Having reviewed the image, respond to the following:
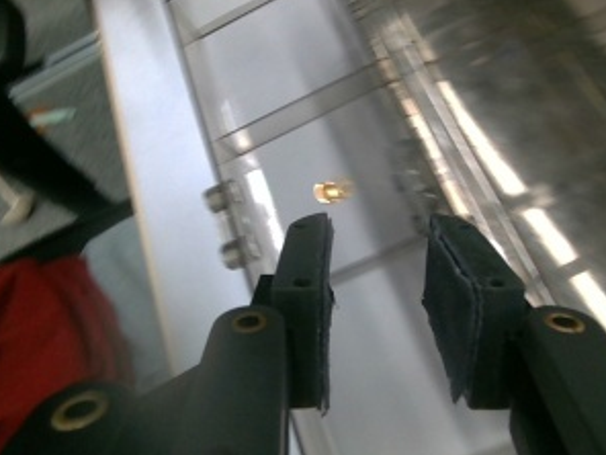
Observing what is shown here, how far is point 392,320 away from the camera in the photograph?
0.228 m

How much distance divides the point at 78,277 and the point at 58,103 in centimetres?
101.1

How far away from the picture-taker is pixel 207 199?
0.180m

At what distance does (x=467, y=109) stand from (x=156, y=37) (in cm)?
22.4

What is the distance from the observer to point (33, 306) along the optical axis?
0.372 meters

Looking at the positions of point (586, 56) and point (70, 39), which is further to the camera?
point (70, 39)

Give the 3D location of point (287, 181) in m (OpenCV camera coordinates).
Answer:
(-0.008, -0.027, 0.264)

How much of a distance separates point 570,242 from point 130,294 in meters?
0.337

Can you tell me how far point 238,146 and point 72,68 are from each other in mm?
1204

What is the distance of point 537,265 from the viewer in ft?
0.691

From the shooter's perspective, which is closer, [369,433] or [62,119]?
[369,433]

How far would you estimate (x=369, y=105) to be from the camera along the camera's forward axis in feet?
0.856

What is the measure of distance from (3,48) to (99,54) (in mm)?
1026

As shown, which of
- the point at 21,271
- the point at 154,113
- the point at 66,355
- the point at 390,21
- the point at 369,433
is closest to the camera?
the point at 369,433

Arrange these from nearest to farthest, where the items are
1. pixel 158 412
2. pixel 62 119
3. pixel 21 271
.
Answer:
pixel 158 412, pixel 21 271, pixel 62 119

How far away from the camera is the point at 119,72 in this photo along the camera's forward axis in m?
0.327

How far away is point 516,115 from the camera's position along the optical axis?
0.764 ft

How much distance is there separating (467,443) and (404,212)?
11.8 cm

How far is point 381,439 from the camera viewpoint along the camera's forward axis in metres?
0.214

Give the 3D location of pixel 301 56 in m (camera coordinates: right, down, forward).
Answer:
(0.000, -0.109, 0.283)

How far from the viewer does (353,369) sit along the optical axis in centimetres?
22.7

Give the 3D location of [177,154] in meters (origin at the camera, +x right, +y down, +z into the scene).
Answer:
(-0.080, -0.047, 0.294)

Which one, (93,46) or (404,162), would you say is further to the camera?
(93,46)
